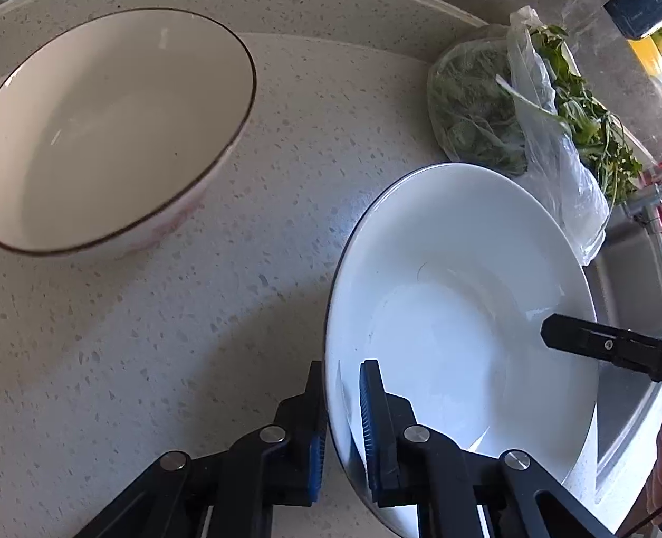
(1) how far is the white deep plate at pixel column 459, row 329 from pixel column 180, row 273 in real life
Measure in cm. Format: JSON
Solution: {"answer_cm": 14.2}
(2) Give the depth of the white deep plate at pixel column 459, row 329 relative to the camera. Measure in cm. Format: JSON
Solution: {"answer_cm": 16.2}
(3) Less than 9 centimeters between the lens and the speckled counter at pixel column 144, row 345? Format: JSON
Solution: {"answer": false}
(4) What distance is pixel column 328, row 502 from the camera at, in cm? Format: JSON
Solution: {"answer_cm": 12.9}
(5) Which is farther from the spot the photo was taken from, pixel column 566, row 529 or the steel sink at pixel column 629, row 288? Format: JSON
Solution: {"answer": "steel sink at pixel column 629, row 288"}
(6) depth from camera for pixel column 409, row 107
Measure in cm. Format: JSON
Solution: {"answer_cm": 23.6}
